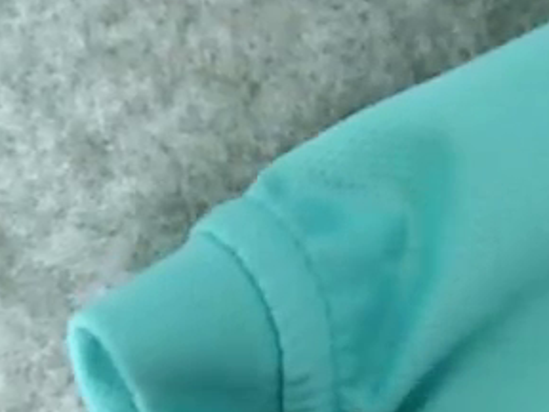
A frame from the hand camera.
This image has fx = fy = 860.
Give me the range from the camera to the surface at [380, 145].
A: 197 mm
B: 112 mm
B: 112 mm
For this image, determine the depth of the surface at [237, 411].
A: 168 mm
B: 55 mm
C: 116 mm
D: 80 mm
C: 116 mm
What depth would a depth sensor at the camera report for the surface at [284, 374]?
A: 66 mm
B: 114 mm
B: 114 mm
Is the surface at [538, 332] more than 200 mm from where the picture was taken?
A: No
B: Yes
A: No
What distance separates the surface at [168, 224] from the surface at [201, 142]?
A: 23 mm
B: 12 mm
B: 12 mm
